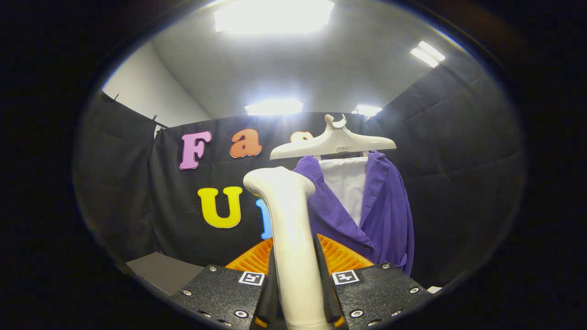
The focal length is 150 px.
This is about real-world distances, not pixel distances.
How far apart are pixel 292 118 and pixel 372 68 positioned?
2.007 metres

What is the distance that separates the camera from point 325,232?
31.1cm

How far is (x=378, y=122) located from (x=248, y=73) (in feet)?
6.365

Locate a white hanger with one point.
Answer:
[335, 143]

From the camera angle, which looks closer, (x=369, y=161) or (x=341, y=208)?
(x=341, y=208)

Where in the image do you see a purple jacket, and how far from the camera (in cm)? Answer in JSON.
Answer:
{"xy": [385, 215], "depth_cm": 31.4}

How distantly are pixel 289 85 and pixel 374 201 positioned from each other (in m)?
2.596

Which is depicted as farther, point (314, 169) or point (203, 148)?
point (203, 148)

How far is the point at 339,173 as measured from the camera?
14.22 inches

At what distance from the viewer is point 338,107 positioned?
3.190m

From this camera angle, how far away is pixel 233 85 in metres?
1.904

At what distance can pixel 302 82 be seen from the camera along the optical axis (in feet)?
7.003

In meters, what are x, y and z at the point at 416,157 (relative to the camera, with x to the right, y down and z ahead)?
(0.680, -0.086, 0.656)

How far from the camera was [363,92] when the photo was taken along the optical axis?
2.507 meters

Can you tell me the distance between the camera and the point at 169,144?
826mm

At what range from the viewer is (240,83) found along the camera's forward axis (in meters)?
1.886

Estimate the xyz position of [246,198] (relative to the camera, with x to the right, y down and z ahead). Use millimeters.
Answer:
(-319, 200, 895)

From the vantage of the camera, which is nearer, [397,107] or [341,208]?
[341,208]

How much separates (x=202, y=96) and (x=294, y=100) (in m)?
1.780

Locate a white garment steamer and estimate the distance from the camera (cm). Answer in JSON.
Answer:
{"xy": [290, 238], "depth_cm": 10.4}
